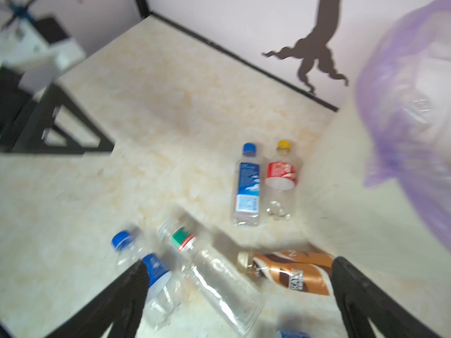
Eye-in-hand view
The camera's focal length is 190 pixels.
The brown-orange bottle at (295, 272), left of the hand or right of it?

right

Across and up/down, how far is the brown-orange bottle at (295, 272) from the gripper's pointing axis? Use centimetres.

9.3 centimetres to the right, 19.9 centimetres down

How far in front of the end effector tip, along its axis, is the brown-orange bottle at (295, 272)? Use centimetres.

~13.3 centimetres

